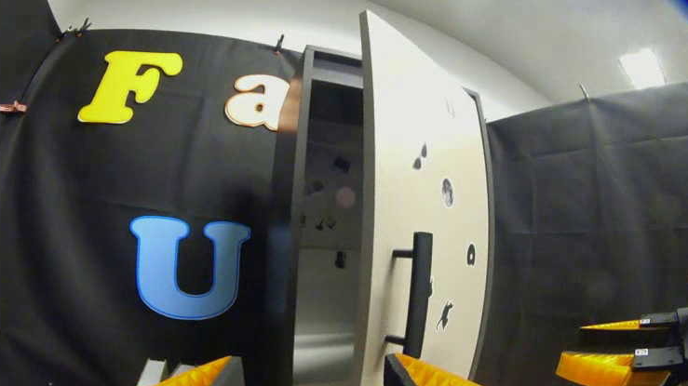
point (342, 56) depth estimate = 0.504 meters
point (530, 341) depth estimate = 0.928 meters
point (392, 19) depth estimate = 1.685 meters
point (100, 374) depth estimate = 0.459 meters
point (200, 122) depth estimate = 0.785 meters
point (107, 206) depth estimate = 0.604 meters
